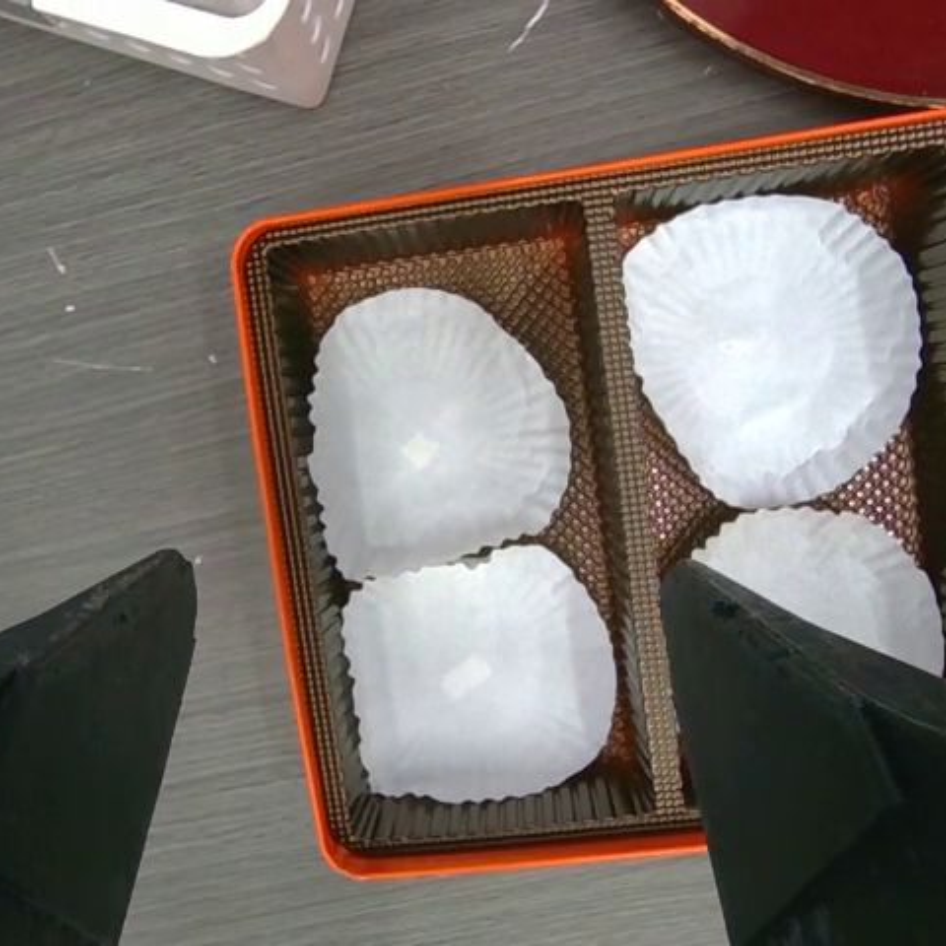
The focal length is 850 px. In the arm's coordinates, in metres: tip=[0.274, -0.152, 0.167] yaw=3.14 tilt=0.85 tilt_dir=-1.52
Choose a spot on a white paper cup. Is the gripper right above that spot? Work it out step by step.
White paper cup: at (442, 444)
Where the gripper would land: (459, 518)
Gap right in the image ~ -0.006 m
Gap up in the image ~ 0.026 m
Image right, in the arm's axes = (cos(yaw), sin(yaw)) = (cos(3.14), sin(3.14)) = (-1.000, 0.002)
Image up, in the arm's axes = (-sin(yaw), cos(yaw)) = (-0.002, -1.000)
Move = gap right * image right + gap up * image up = -0.006 * (-1.000, 0.002) + 0.026 * (-0.002, -1.000) = (0.006, -0.026) m
Target = tip + move = (0.274, -0.152) + (0.006, -0.026) = (0.280, -0.178) m
Length of the move = sqrt(0.006**2 + (-0.026)**2) = 0.027 m
Lined up (within 0.02 m)? 0.027 >= 0.02, so no
